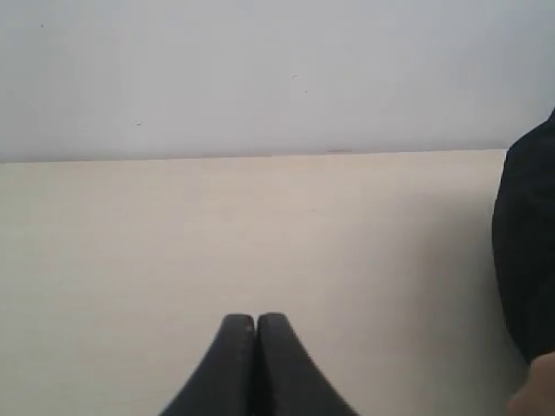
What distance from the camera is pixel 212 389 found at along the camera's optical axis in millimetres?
84

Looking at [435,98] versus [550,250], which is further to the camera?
[435,98]

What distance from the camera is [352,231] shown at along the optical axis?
0.501 m

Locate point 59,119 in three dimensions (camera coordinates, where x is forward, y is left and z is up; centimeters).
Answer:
(60.3, 24.4, 9.9)

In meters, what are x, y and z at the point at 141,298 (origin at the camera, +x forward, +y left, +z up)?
(0.417, 0.104, -0.070)

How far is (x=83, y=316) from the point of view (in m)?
0.399

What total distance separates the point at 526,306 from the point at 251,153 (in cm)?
38.1

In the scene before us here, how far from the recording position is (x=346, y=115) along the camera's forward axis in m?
0.644

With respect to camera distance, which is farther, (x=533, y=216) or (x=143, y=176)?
(x=143, y=176)

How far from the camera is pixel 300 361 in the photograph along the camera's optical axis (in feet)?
0.313

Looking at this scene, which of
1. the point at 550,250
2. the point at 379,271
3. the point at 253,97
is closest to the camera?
the point at 550,250

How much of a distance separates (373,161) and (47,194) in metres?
0.353

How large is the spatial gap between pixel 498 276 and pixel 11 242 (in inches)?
15.70

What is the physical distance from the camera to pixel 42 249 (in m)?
0.469

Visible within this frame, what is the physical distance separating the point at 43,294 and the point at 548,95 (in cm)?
59.6

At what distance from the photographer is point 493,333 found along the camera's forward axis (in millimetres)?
394

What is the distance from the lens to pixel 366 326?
397mm

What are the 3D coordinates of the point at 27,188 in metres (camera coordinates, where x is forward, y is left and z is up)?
(0.558, 0.259, 0.021)

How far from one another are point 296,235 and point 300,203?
5.7 centimetres

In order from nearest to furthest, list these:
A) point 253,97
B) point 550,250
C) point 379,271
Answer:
point 550,250 < point 379,271 < point 253,97

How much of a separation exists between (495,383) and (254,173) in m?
0.324

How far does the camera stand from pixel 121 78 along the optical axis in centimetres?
58.9

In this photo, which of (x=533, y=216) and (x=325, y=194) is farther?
(x=325, y=194)
